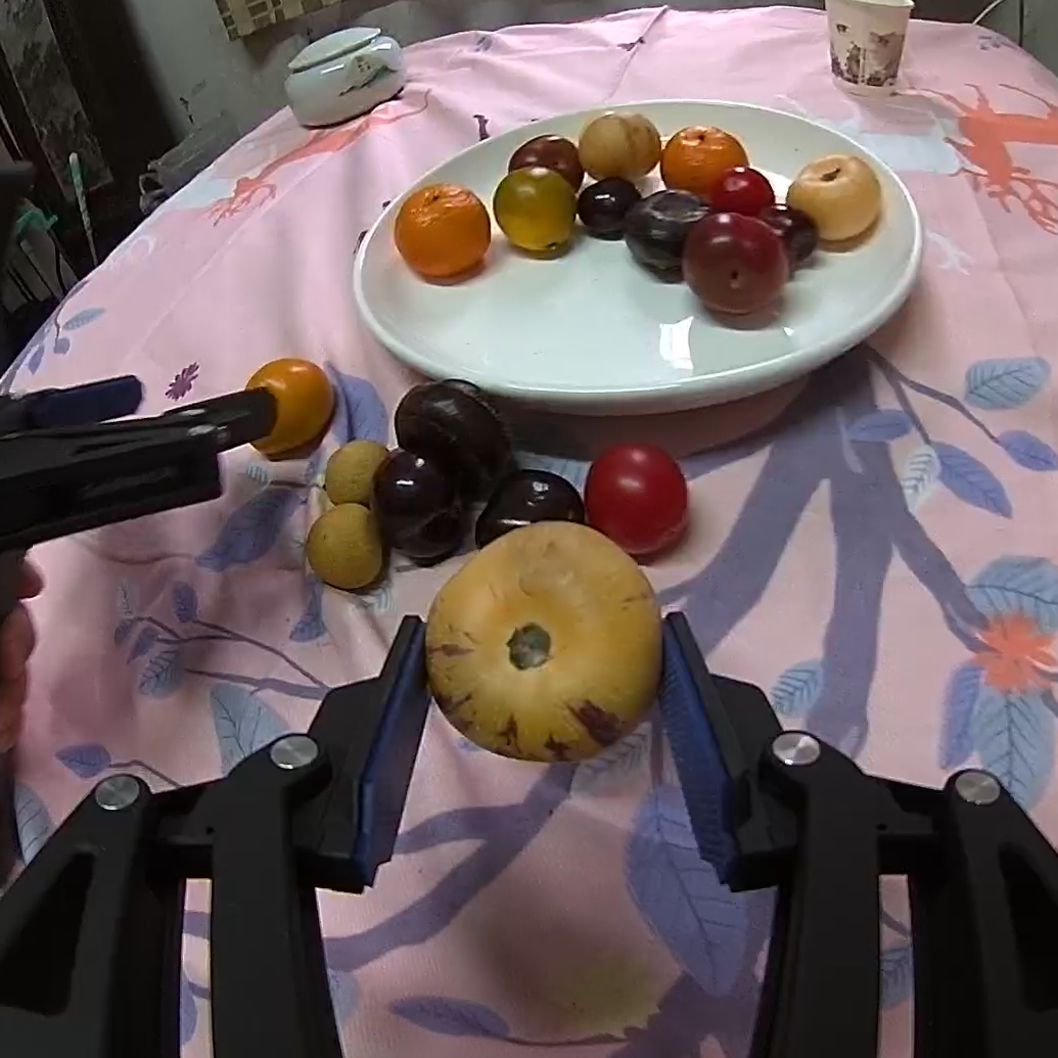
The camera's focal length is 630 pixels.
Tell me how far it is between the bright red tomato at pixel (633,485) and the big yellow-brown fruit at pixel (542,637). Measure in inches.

3.0

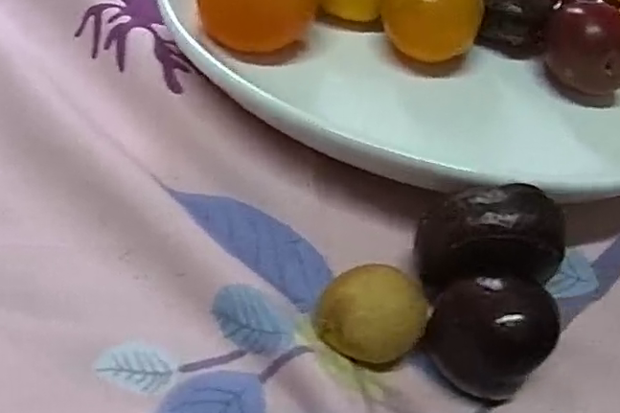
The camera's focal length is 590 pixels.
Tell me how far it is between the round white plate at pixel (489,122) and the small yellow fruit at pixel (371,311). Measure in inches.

4.1

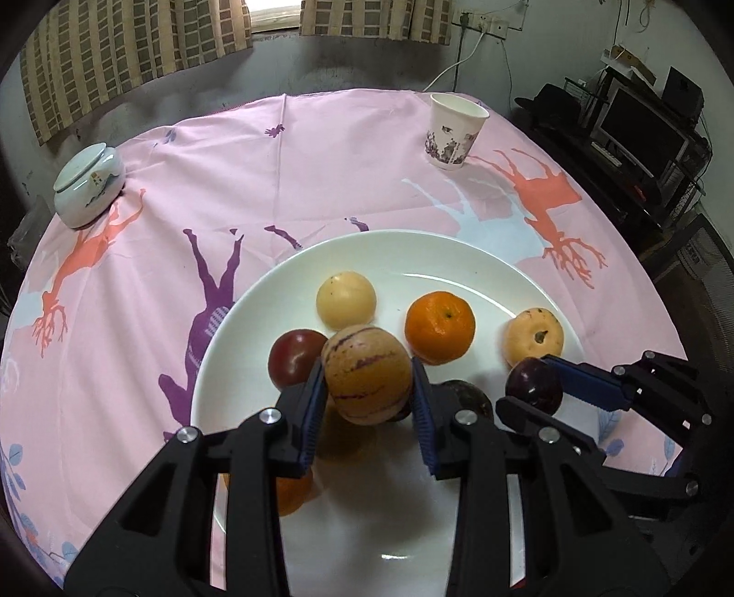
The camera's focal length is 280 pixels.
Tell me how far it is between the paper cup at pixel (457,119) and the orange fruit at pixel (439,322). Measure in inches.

9.2

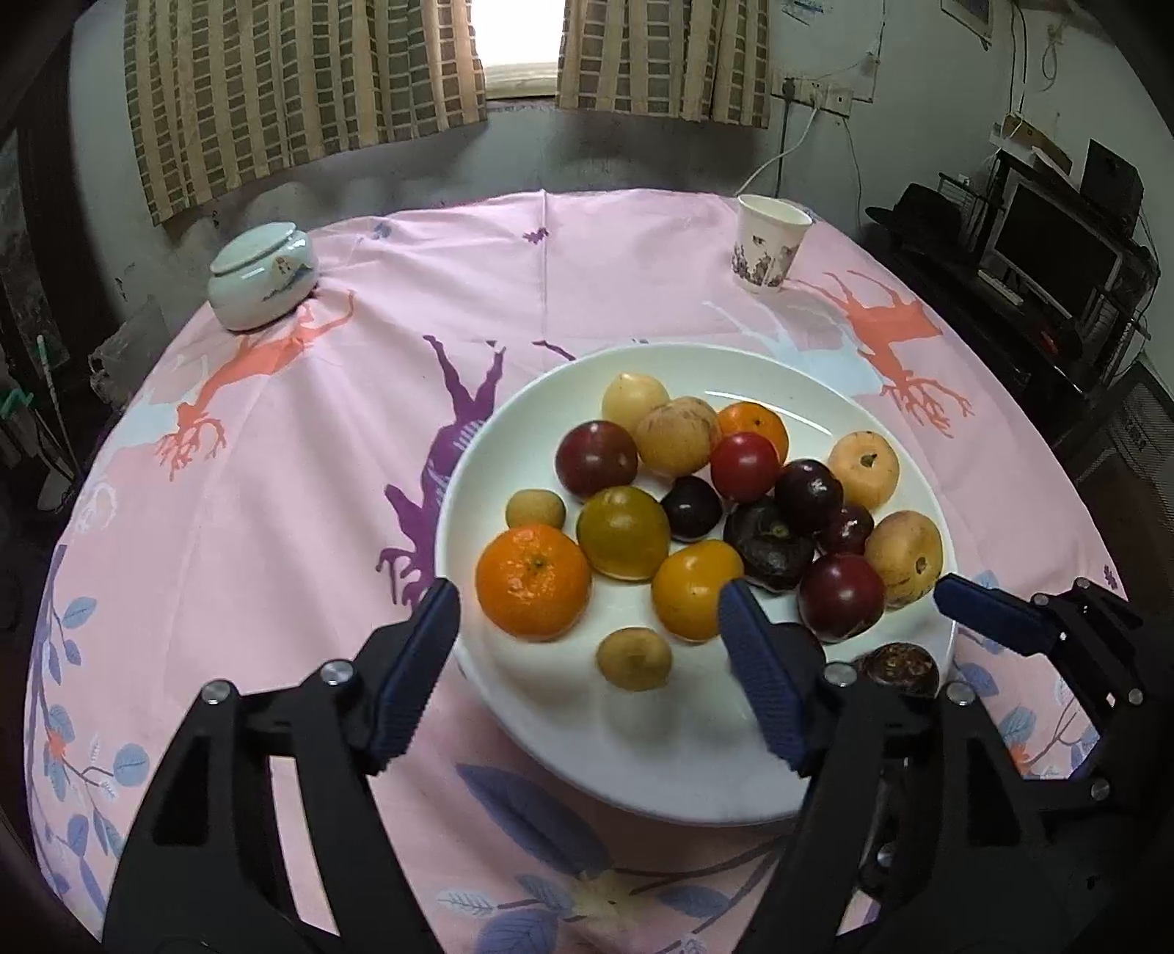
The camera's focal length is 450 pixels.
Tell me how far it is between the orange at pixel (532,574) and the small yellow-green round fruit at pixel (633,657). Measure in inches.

1.9

